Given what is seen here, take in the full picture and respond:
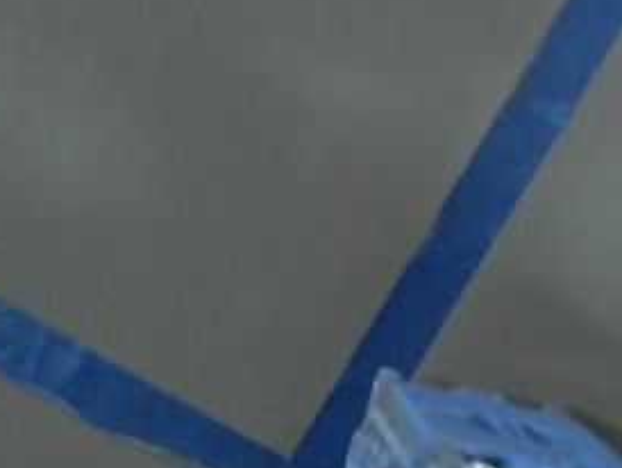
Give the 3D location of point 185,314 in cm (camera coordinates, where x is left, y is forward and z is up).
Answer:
(1.9, 16.3, -1.2)

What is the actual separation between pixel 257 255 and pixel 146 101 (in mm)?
29

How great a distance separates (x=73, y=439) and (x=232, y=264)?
36mm

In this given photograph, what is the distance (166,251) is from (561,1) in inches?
2.83

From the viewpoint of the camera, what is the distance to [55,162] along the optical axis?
0.16 meters

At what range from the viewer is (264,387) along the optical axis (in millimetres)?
165

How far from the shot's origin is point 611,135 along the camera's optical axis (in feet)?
0.54

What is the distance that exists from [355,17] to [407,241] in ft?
0.12

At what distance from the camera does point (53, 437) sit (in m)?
0.17

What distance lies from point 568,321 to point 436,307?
0.02m

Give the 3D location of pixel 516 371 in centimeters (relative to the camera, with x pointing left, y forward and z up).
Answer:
(-3.3, 16.7, -2.2)

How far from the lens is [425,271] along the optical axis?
164mm

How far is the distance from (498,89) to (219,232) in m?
0.05

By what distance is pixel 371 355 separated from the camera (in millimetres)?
165

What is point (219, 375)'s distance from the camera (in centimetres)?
16.5

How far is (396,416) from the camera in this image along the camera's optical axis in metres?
0.14

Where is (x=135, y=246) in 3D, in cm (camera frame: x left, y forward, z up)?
(2.7, 16.2, -0.2)

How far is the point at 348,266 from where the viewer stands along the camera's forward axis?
0.536 feet
